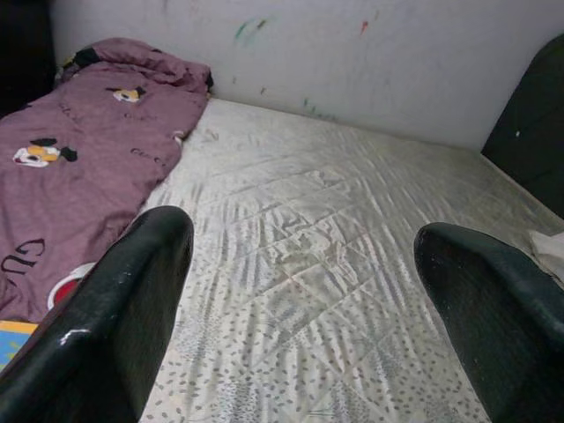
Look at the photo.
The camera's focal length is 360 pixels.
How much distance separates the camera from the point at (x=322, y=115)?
I'd say 152.3 cm.
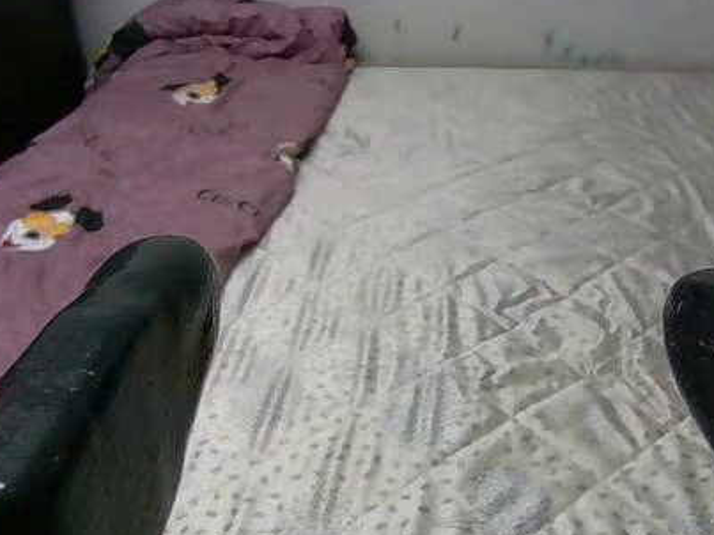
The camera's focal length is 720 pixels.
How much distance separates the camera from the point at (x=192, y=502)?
I'd say 56.5 cm.
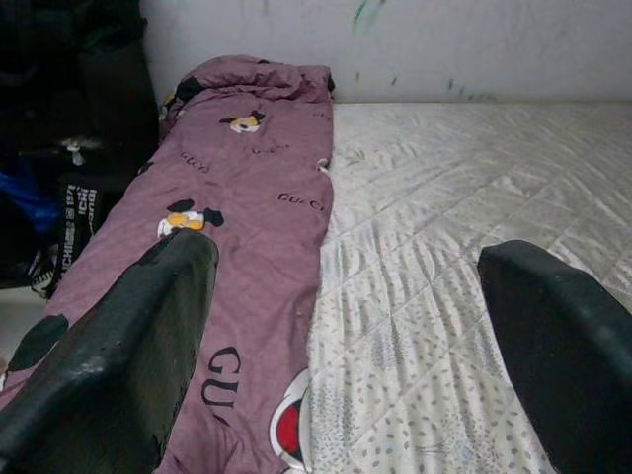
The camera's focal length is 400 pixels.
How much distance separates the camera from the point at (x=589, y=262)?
I'd say 67.3 cm.
